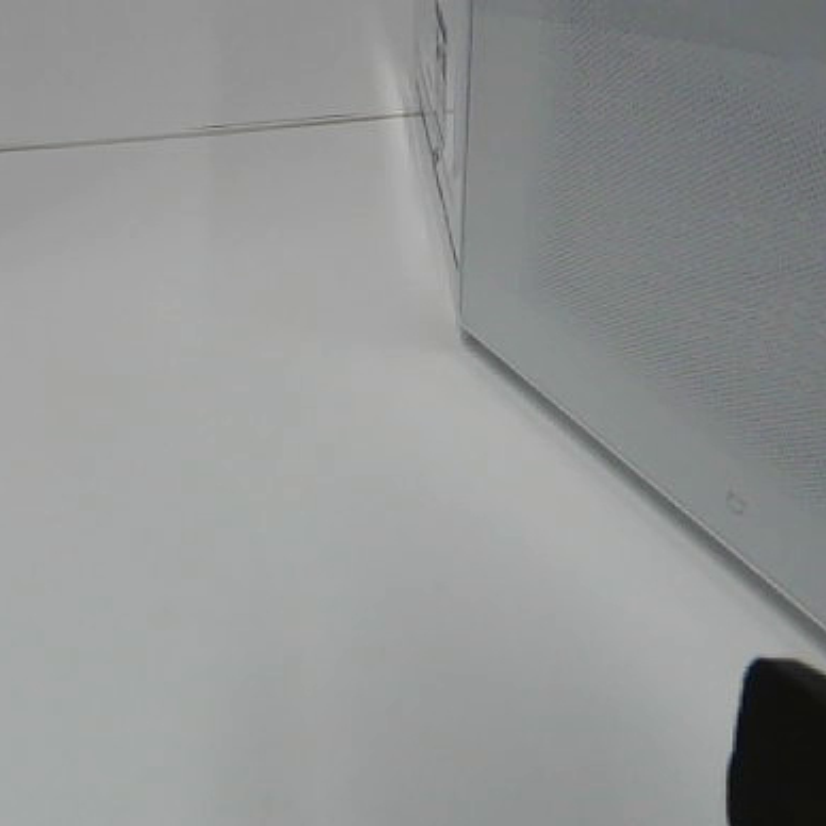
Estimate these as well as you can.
- From the wrist camera view, how far is the microwave at pixel (722, 207) from the fingertips?
- around 11.6 inches
